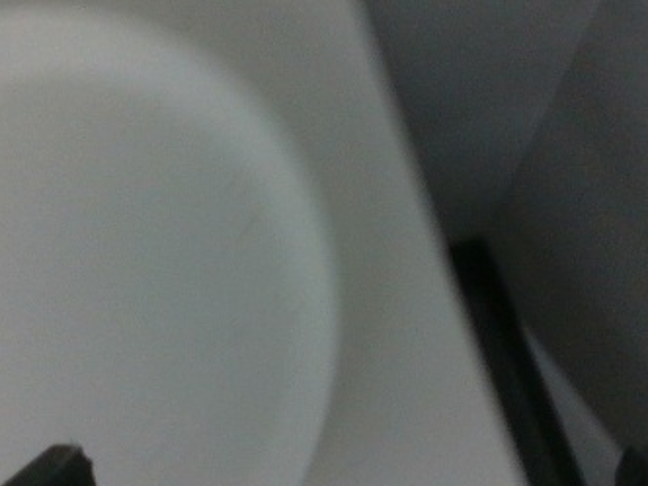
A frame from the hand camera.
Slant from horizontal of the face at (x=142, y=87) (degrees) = 1
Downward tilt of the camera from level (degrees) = 75
